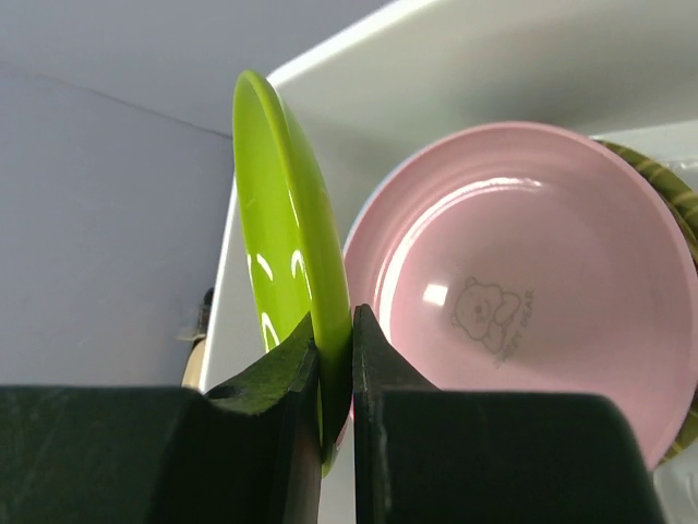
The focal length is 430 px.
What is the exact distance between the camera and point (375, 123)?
0.319 metres

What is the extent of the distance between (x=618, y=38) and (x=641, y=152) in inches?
3.61

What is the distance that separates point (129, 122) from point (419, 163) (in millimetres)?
582

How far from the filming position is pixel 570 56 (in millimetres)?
196

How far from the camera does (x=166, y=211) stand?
0.712 metres

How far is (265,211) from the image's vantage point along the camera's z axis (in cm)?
21.3

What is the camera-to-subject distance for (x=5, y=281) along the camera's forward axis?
0.596 m

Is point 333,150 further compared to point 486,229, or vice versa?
point 333,150

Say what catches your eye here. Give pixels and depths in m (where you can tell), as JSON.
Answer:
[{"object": "green plate", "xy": [287, 262]}, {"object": "white bin", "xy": [524, 67], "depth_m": 0.213}, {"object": "pink plate", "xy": [524, 296], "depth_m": 0.220}]

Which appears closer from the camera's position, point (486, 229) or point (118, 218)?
point (486, 229)

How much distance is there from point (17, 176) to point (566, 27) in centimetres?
69.3

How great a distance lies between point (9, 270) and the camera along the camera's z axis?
0.597 metres

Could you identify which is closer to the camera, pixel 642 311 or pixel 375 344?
pixel 375 344

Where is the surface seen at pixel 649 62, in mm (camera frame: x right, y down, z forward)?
(130, -88, 189)

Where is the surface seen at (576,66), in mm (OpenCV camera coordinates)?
(105, -93, 203)

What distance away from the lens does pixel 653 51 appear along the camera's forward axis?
0.182 m

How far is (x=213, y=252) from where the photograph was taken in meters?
0.770

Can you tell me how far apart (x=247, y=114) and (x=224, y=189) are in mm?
627
